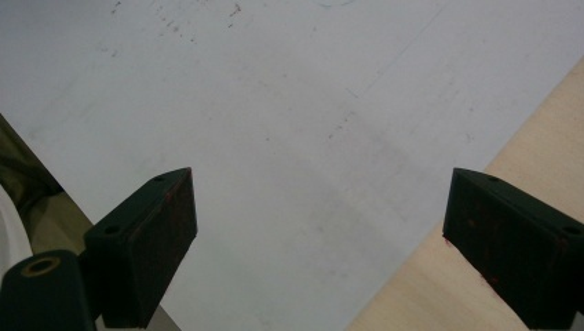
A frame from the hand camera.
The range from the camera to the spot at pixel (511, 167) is 11 in.
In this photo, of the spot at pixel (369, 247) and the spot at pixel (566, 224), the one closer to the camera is the spot at pixel (566, 224).
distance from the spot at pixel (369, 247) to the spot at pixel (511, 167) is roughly 6 in
